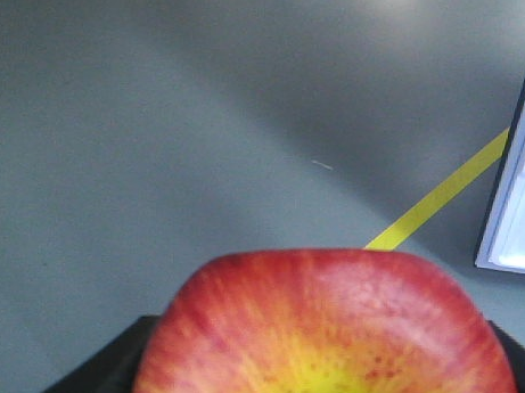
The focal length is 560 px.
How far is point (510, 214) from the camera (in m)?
1.086
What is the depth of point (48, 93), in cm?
181.1
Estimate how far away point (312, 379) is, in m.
0.088
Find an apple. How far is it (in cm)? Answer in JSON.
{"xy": [311, 378], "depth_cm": 8.8}
